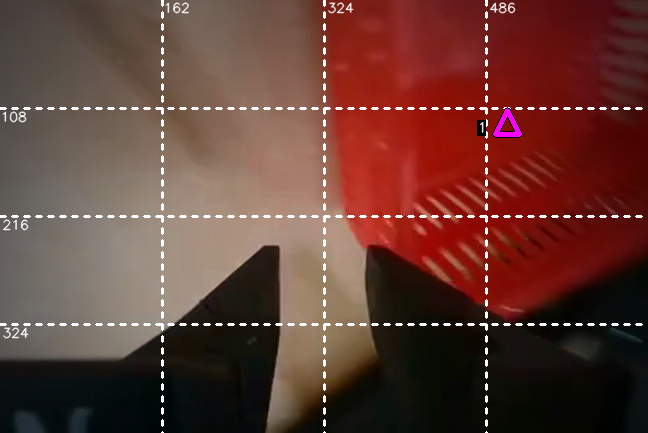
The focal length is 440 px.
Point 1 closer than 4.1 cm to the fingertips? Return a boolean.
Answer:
false
